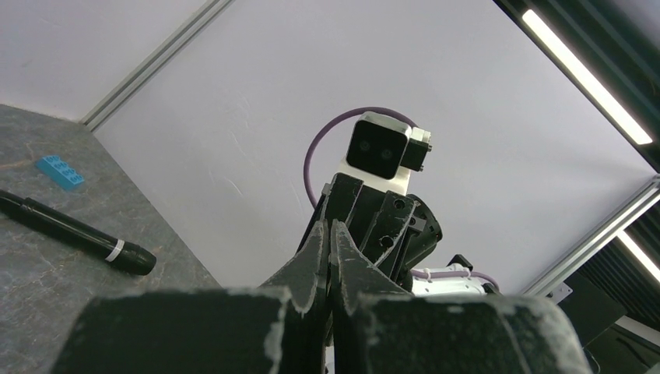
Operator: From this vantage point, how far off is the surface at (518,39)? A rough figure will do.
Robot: About 31 in.
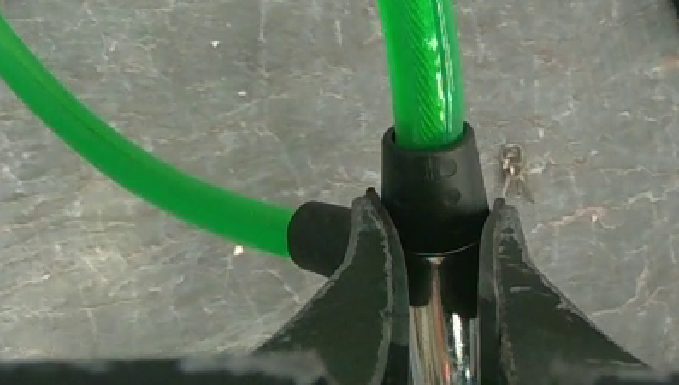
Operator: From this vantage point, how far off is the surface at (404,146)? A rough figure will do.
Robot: About 5 in.
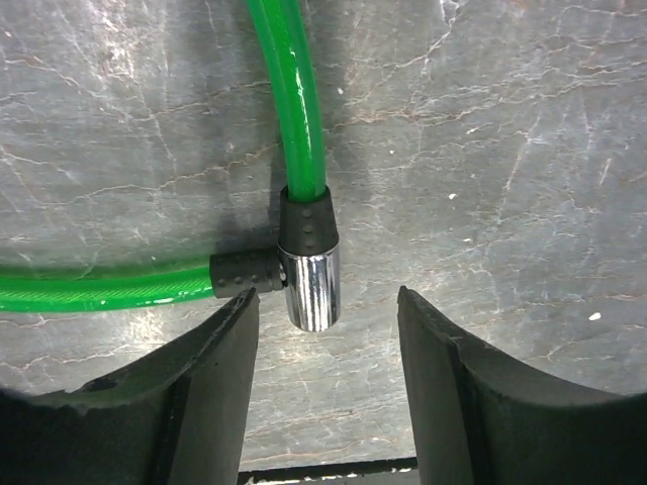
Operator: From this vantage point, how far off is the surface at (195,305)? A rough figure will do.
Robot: About 7 in.
